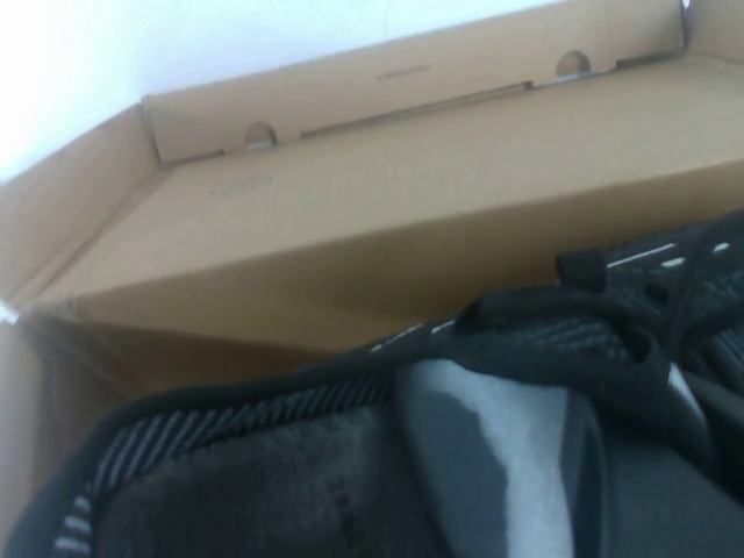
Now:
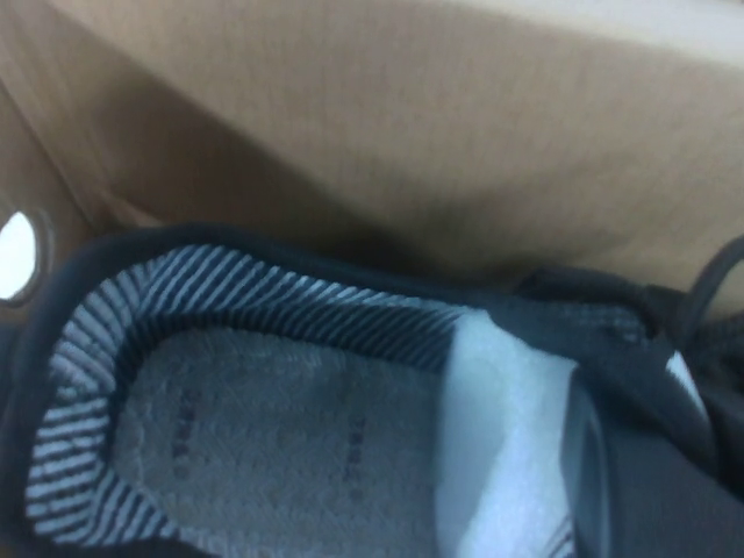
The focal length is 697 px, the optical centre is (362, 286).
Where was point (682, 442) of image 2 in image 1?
on the gripper
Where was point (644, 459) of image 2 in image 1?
on the gripper
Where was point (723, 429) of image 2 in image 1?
on the gripper
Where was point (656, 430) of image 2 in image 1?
on the gripper
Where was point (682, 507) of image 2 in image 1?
on the gripper
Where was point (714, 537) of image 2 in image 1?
on the gripper
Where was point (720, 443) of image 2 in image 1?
on the gripper
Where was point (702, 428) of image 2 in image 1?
on the gripper
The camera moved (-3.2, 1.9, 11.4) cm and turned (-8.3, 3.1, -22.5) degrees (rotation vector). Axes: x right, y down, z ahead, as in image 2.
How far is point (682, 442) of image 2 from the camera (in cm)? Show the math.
Match in image 1: it moves with the camera, so can't triangulate
Depth by eye ≈ 9.1 cm
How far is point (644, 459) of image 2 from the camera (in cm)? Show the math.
Match in image 1: it moves with the camera, so can't triangulate
Depth by eye ≈ 8.7 cm
